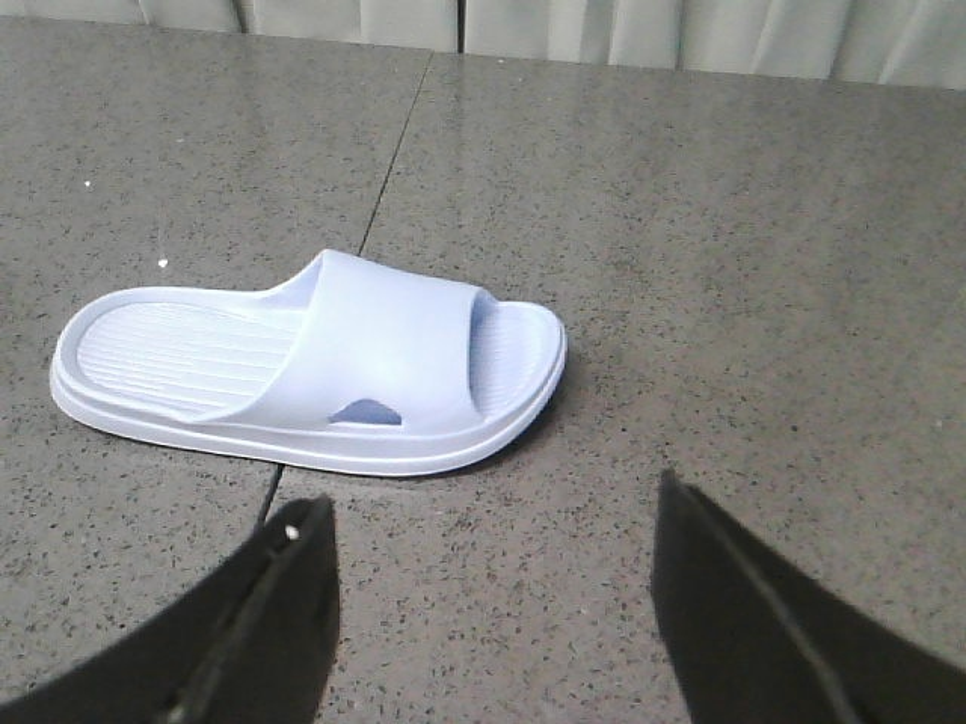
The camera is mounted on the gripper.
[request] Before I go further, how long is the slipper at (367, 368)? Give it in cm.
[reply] 22.8 centimeters
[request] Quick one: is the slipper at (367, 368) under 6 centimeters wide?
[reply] no
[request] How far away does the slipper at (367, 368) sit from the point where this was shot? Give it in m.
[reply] 0.318 meters
